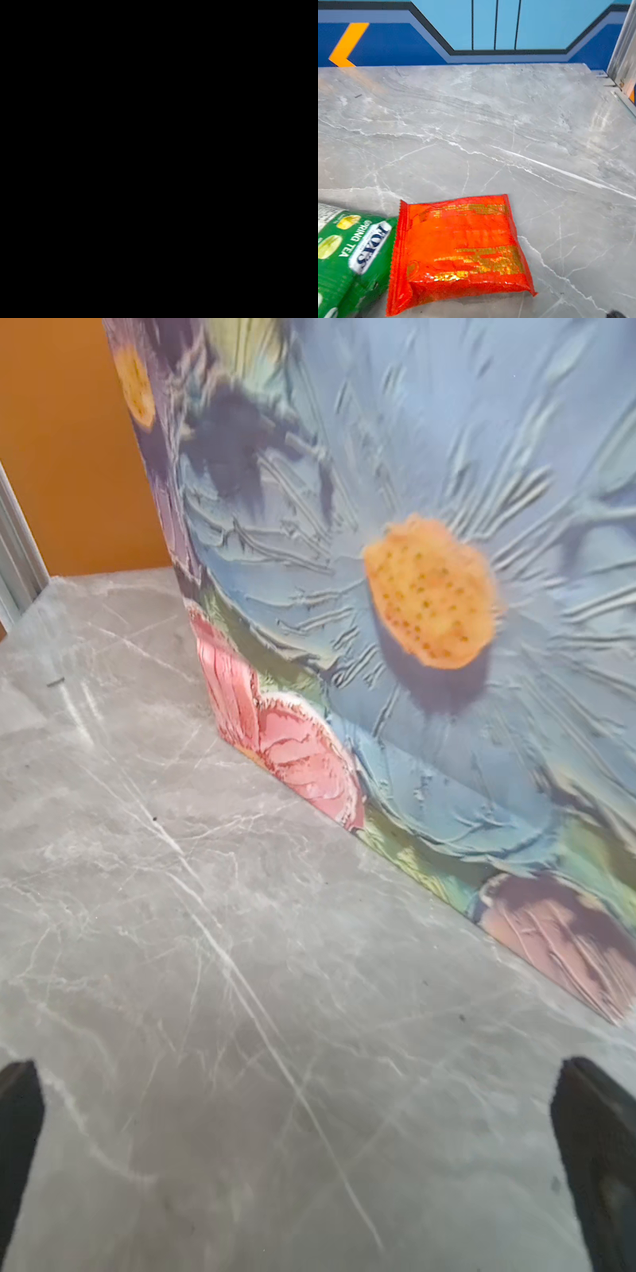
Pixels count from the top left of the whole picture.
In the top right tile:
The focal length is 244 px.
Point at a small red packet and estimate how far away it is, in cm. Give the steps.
Pixel: (460, 251)
Edge pixels: (392, 259), (518, 241)
Span in pixels = sqrt((518 - 392)^2 + (259 - 241)^2) = 127 px
Actual span: about 9.2 cm
Depth = focal length * actual span / span in pixels = 244 * 9.2 / 127 = 17.7 cm
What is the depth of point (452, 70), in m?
0.396
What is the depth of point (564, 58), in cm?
44.4
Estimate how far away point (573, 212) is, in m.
0.223
